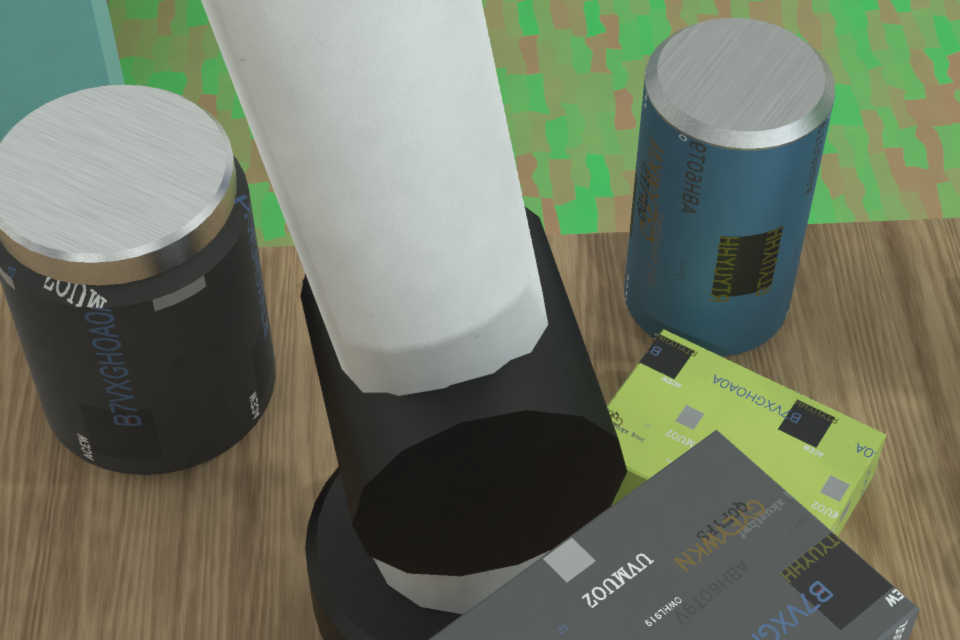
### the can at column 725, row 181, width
0.064 m

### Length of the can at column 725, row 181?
0.125 m

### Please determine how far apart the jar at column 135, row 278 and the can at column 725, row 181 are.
0.202 m

